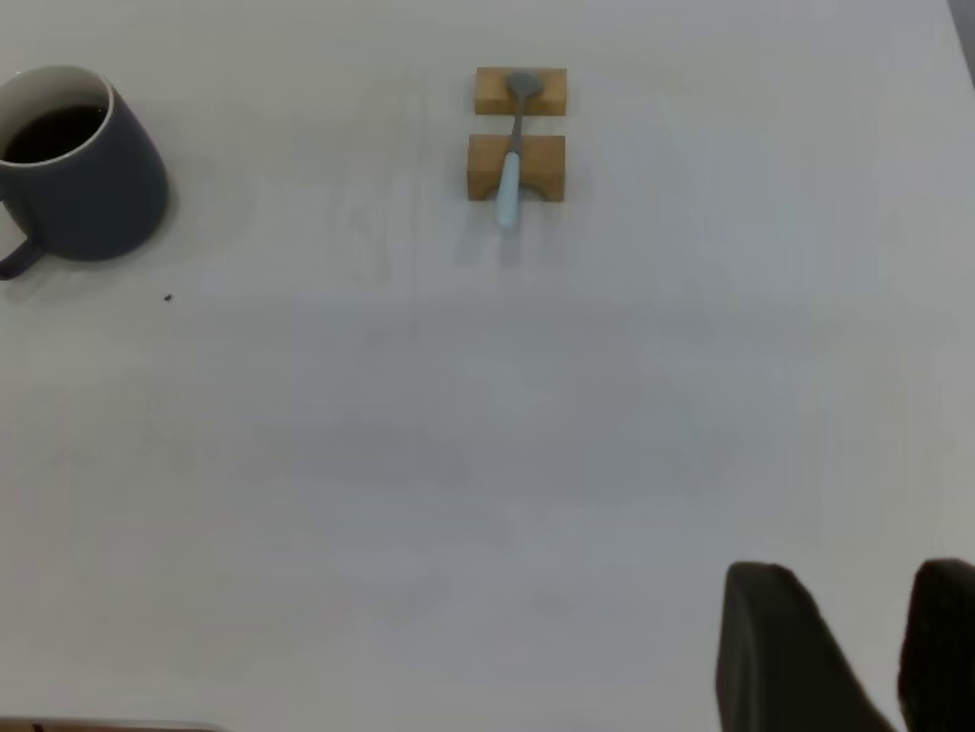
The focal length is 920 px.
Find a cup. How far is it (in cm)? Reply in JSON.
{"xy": [92, 183], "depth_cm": 52.4}
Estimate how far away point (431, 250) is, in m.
0.575
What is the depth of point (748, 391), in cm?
52.2
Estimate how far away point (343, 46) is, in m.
0.664
